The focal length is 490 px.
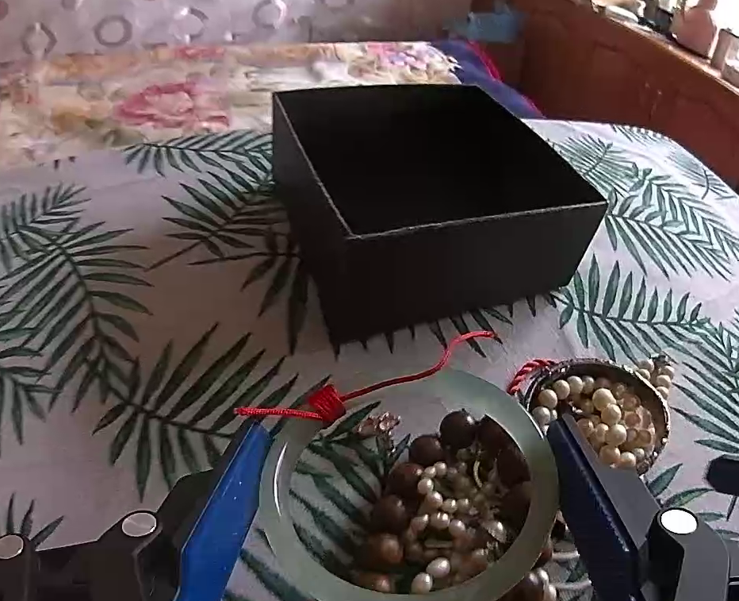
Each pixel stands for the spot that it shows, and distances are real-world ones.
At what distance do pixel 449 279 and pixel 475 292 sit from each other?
21 millimetres

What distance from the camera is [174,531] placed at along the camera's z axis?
74mm

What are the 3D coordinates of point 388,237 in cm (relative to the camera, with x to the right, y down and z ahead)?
(0.6, -2.1, 16.4)

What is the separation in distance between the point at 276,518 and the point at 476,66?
141.6cm

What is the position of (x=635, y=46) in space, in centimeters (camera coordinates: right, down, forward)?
(82.4, -81.0, 122.2)

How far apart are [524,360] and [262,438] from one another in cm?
13.2

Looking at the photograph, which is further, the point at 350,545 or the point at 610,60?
the point at 610,60

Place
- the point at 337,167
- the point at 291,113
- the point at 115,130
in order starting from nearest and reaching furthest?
the point at 291,113
the point at 337,167
the point at 115,130

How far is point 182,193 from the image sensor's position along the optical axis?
261mm

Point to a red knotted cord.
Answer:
[377, 387]

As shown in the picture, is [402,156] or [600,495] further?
[402,156]

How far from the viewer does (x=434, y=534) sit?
138 millimetres

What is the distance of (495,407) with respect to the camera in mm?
118

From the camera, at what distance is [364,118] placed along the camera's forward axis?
0.260m

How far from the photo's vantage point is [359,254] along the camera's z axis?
165 mm

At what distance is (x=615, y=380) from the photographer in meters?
0.182

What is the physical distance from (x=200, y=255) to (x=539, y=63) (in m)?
1.831

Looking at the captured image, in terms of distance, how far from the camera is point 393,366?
197 mm
